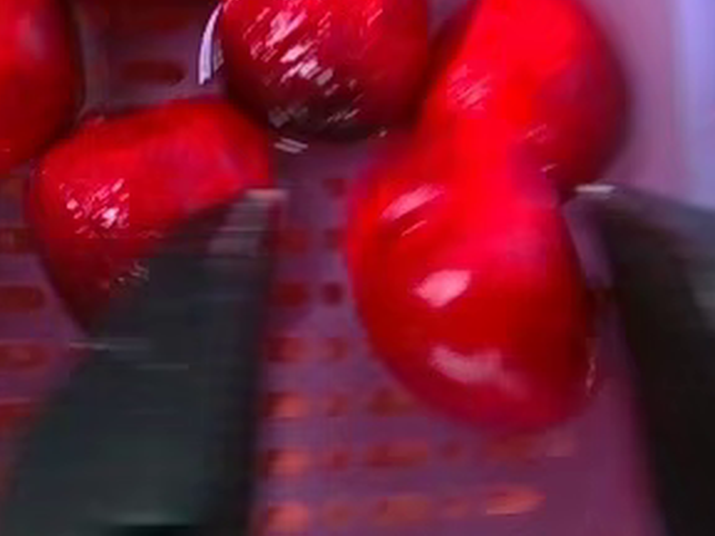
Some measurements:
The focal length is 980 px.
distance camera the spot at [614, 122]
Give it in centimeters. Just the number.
12.0

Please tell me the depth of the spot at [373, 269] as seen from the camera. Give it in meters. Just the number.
0.101

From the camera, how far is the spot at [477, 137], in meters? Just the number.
0.107

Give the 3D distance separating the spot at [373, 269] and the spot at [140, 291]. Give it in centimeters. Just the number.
3.1

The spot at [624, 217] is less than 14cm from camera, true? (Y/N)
Y

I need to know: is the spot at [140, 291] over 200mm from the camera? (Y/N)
N

